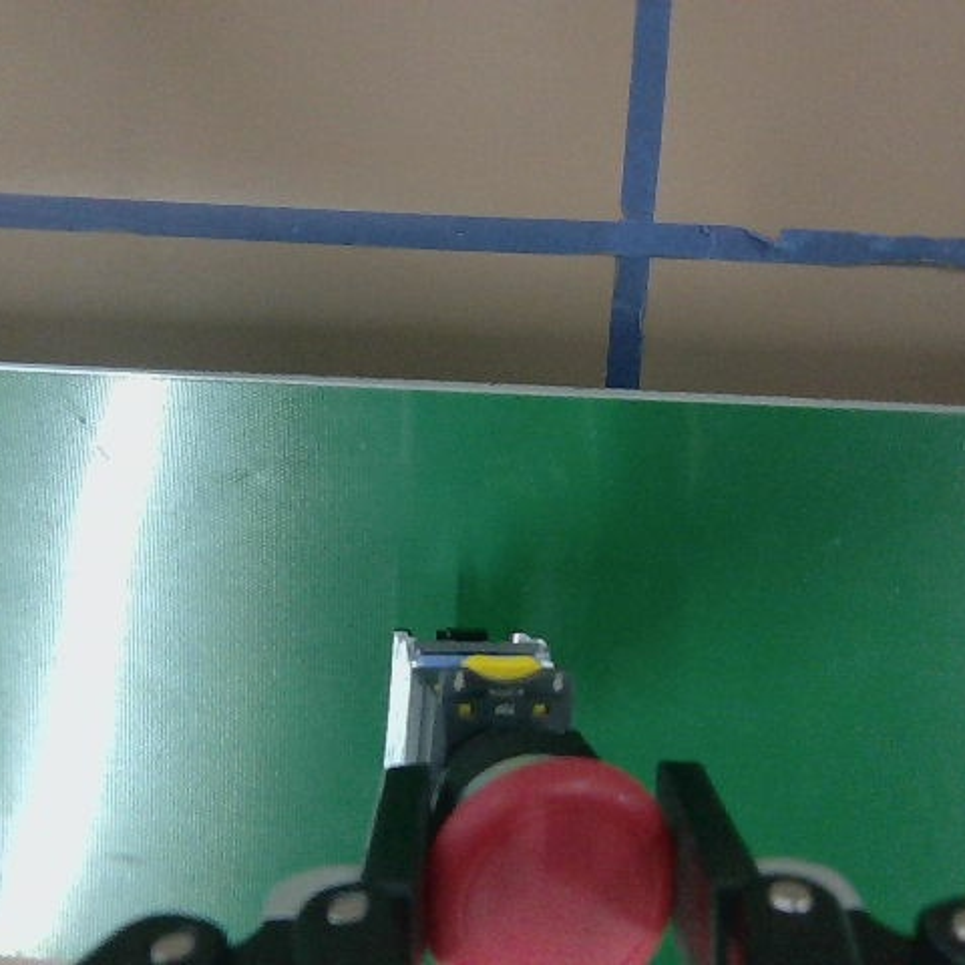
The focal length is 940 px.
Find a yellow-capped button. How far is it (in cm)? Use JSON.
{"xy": [501, 668], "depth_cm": 17.6}
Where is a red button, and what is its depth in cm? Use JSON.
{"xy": [551, 865], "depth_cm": 13.6}
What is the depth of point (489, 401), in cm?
21.5
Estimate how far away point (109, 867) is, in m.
0.236
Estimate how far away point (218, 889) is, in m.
0.234
